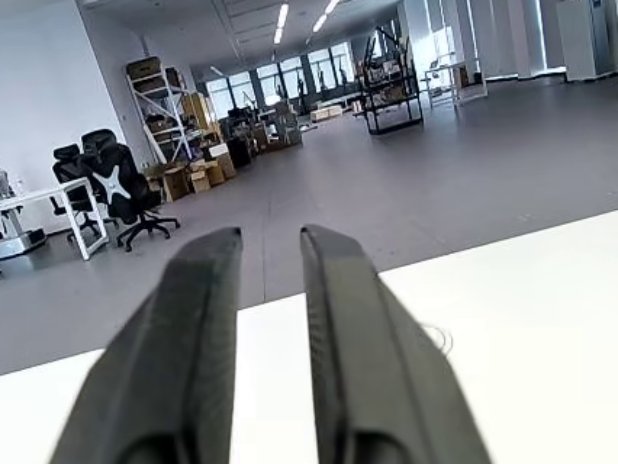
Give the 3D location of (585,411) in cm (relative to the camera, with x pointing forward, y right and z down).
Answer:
(27.4, 17.0, 11.0)

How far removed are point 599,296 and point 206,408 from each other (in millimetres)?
428

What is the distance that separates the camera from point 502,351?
354 millimetres

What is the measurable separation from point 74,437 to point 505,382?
324 mm

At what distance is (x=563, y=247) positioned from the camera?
499 millimetres

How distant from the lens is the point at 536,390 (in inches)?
11.89

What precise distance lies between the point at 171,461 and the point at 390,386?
2.9cm

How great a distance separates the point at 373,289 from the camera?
2.80 inches

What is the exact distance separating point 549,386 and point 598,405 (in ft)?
0.106

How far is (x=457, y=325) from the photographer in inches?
15.89

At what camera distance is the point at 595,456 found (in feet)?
0.793

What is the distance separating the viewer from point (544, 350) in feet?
1.124

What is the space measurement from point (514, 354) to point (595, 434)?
0.094 m

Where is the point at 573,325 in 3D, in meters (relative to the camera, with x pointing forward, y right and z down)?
(0.362, 0.216, 0.076)

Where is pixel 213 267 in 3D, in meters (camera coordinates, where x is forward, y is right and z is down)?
(0.076, -0.017, 0.006)

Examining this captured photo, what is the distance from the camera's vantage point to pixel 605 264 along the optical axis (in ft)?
1.448

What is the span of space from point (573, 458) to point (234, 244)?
25.3 centimetres

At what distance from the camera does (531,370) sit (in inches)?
12.75
